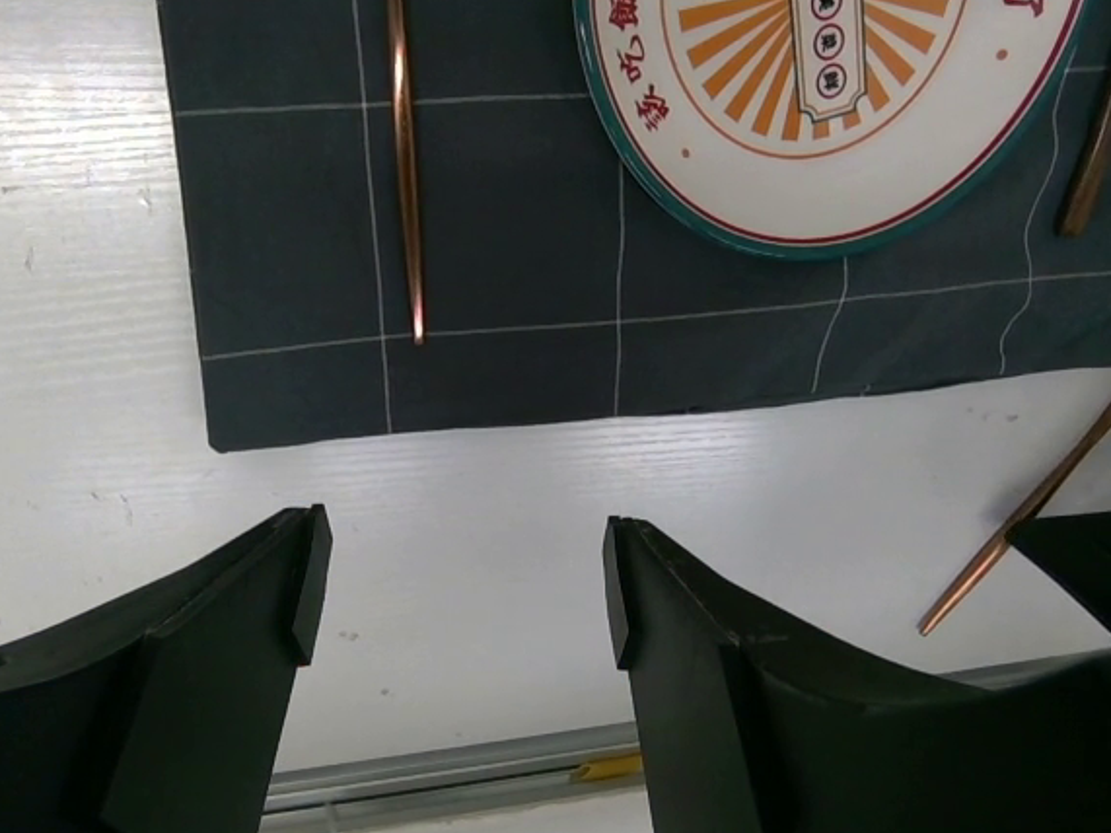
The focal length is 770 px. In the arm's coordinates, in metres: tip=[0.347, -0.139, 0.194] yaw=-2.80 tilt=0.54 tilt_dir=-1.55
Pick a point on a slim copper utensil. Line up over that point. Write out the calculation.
Slim copper utensil: pixel (983, 563)
Where the gripper would land: (400, 330)
Gap right in the picture ≈ 0.317 m
Gap up in the picture ≈ -0.142 m
Picture right, in the arm's axes = (cos(yaw), sin(yaw)) = (cos(-2.80), sin(-2.80)) = (-0.942, -0.335)
Picture up, in the arm's axes = (-sin(yaw), cos(yaw)) = (0.335, -0.942)
Move = gap right × picture right + gap up × picture up = 0.317 × (-0.942, -0.335) + (-0.142) × (0.335, -0.942) = (-0.346, 0.028) m
New position = tip + move = (0.347, -0.139) + (-0.346, 0.028) = (0.001, -0.111) m
Distance to move = √((-0.346)² + 0.028²) = 0.347 m
Lined up before the move (within 0.02 m)? 0.347 ≥ 0.02, so no
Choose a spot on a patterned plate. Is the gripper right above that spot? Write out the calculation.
Patterned plate: pixel (800, 111)
Where the gripper would land: (400, 330)
Gap right in the picture ≈ 0.160 m
Gap up in the picture ≈ 0.084 m
Picture right, in the arm's axes = (cos(yaw), sin(yaw)) = (cos(-2.80), sin(-2.80)) = (-0.942, -0.335)
Picture up, in the arm's axes = (-sin(yaw), cos(yaw)) = (0.335, -0.942)
Move = gap right × picture right + gap up × picture up = 0.160 × (-0.942, -0.335) + 0.084 × (0.335, -0.942) = (-0.123, -0.133) m
New position = tip + move = (0.347, -0.139) + (-0.123, -0.133) = (0.224, -0.272) m
Distance to move = √((-0.123)² + (-0.133)²) = 0.181 m
Lined up (within 0.02 m)? 0.181 ≥ 0.02, so no
